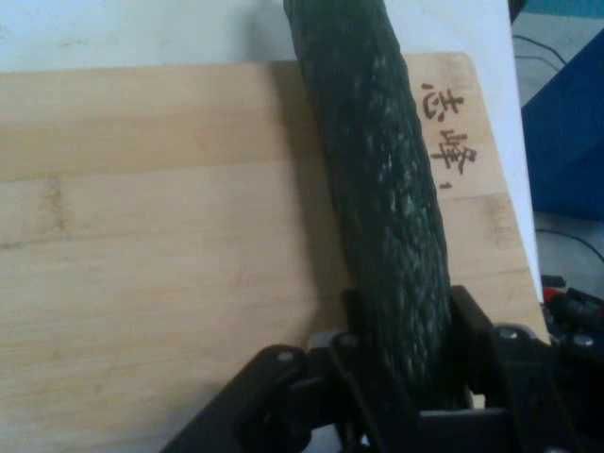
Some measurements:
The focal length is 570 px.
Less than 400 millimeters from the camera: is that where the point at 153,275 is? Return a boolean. True
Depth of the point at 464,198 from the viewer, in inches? It's about 8.8 inches away.
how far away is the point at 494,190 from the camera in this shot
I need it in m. About 0.227 meters from the camera.
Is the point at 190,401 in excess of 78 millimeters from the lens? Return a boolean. True
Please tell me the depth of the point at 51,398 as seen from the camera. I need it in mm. 180 millimeters.
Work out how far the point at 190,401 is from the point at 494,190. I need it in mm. Best guess: 139 millimeters.
